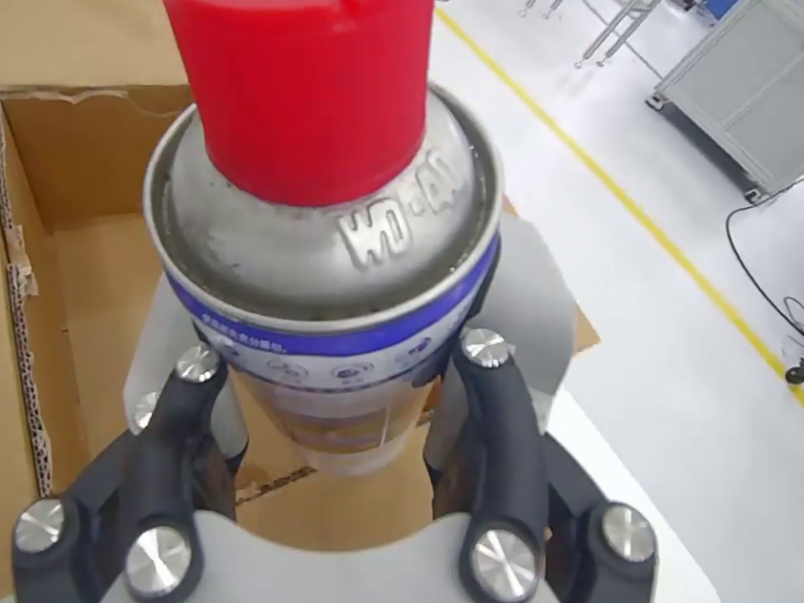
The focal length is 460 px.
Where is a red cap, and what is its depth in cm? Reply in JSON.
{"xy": [299, 7], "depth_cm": 4.7}
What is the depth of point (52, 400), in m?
0.265
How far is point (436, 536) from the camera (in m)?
0.062
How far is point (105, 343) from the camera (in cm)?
39.0
